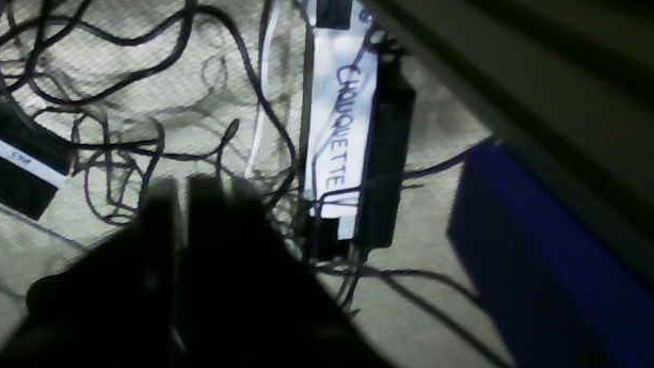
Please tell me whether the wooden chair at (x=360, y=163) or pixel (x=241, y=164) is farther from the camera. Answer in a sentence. I can't see the wooden chair here.
Guess how far pixel (x=477, y=365) is from the lens. Answer in a sentence. Relative to the camera, pixel (x=477, y=365) sits at a depth of 1015 millimetres.
